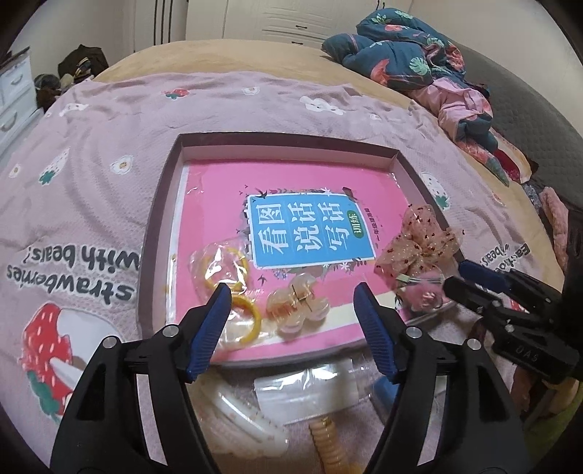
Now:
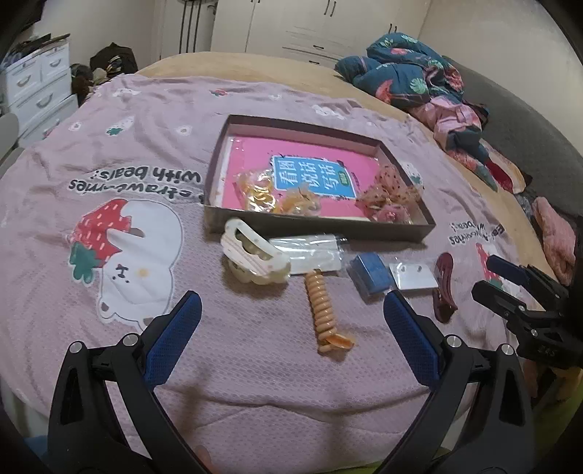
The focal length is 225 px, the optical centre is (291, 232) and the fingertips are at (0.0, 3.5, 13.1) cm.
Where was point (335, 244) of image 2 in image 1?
[351, 373]
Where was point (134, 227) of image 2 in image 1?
[75, 354]
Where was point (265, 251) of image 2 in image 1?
[249, 432]
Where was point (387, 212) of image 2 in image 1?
[424, 291]
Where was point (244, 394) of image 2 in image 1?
out of view
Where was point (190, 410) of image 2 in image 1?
out of view
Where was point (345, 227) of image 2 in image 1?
[365, 348]
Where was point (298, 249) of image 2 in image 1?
[297, 397]
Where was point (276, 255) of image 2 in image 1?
[266, 440]
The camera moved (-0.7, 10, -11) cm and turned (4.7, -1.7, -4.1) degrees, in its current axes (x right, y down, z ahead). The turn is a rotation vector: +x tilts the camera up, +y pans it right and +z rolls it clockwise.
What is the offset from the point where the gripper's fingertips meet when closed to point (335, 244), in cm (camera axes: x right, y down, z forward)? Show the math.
Same point in image 1: (351, 373)
Lens distortion: too large to triangulate
Depth ≈ 23.2 cm
Right of the camera = (x − centre x) × depth ÷ focal length = (335 − 291) × 23.2 ÷ 225 = 4.5 cm
Down from the camera = (y − centre y) × depth ÷ focal length = (244 − 232) × 23.2 ÷ 225 = 1.2 cm
From the fingertips = (right, down, depth) − fingertips = (4.5, 1.2, 23.2) − (0.0, 3.5, 13.1) = (4.5, -2.3, 10.1) cm
Is that point where the fingertips would close? no
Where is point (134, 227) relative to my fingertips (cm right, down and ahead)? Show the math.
Same point in image 1: (75, 354)
Lens distortion: too large to triangulate
Depth ≈ 20.0 cm
Right of the camera ≈ -17.0 cm
Down from the camera ≈ -0.6 cm
From the fingertips = (right, down, depth) − fingertips = (-17.0, -0.6, 20.0) − (0.0, 3.5, 13.1) = (-17.0, -4.1, 6.9) cm
Is that point where the fingertips would close? no
